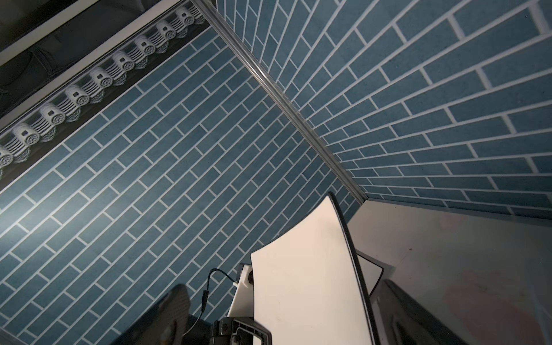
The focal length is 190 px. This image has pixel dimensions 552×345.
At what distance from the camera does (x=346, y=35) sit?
1.281 ft

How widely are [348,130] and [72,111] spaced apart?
817 mm

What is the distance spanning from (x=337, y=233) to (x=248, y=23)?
26.06 inches

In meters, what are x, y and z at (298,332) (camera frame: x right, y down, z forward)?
(0.017, 0.134, 0.184)

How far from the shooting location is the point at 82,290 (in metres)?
0.57

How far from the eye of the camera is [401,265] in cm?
48.3

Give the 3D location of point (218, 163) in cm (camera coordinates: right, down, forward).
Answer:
(-21.9, -5.7, 68.2)

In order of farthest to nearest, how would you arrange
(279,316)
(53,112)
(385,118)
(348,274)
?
(53,112) → (385,118) → (279,316) → (348,274)

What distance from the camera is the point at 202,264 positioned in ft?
2.17

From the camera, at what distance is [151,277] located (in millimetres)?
619

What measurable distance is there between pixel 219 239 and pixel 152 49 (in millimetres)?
627

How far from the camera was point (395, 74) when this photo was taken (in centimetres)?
37.4

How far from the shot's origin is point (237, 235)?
0.70 m

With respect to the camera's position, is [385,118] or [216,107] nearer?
[385,118]

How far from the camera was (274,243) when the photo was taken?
244 mm

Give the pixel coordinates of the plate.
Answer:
(308, 283)

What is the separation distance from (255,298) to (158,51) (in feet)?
2.47

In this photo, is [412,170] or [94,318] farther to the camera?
[94,318]
